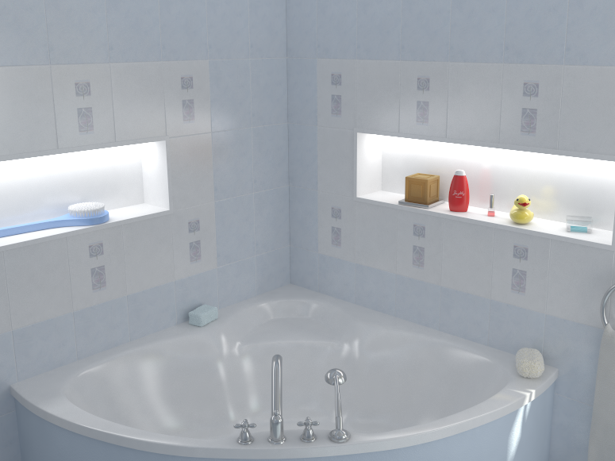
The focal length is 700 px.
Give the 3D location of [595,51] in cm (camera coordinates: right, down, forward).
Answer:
(105, -65, 250)

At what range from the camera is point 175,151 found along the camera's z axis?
3180 mm

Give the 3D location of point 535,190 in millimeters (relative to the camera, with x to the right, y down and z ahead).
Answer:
(977, -170, 2978)

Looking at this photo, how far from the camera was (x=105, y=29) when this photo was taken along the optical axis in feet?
9.28

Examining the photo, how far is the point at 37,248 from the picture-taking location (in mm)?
2794

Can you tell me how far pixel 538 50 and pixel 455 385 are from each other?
1.45m

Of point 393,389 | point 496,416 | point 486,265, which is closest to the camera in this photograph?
point 496,416

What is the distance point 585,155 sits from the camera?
2.60 meters

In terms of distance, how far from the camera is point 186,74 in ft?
10.3

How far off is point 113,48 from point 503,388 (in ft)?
6.76

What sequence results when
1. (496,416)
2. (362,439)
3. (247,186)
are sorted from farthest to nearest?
(247,186), (496,416), (362,439)

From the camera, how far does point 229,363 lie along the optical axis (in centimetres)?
328

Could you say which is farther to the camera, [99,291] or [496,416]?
[99,291]

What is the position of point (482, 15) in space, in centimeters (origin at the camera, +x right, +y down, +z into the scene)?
(70, -86, 277)

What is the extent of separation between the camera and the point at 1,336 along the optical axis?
2755 millimetres

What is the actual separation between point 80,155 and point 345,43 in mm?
1304

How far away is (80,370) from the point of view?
2.94 metres

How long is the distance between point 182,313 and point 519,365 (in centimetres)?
156

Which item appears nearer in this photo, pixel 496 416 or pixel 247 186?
pixel 496 416

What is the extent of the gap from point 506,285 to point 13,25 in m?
2.17

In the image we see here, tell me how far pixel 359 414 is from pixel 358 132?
1.31 m

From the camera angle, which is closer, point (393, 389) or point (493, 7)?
point (493, 7)

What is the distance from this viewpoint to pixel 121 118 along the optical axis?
2953 mm
